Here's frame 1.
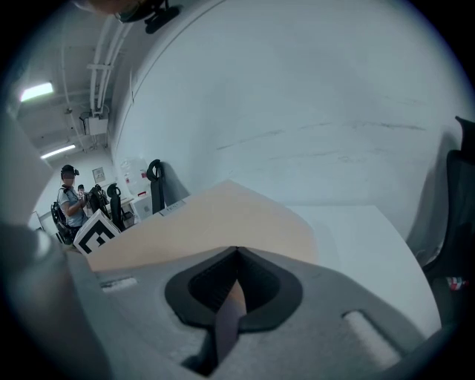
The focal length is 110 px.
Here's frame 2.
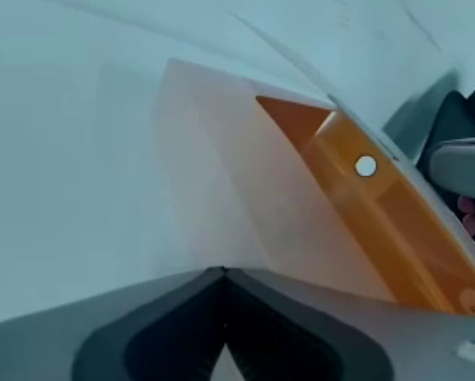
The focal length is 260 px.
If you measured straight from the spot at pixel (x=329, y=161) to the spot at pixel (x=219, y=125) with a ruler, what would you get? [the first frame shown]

About 52.5cm, straight-line.

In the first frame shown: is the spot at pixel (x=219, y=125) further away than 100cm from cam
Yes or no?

no

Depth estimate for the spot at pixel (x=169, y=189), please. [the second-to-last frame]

Depth: 99.5cm.

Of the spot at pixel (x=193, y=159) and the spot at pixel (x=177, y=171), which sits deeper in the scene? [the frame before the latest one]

The spot at pixel (x=177, y=171) is more distant.

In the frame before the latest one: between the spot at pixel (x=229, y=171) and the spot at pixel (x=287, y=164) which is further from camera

The spot at pixel (x=229, y=171), I'd say.

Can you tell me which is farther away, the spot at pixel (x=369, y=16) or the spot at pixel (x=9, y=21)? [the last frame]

Probably the spot at pixel (x=369, y=16).

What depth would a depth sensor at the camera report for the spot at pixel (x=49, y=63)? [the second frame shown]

21.5cm.

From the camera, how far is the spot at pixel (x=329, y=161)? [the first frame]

Its depth is about 34.6cm.

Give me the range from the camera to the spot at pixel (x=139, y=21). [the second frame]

It's 37.4cm away.

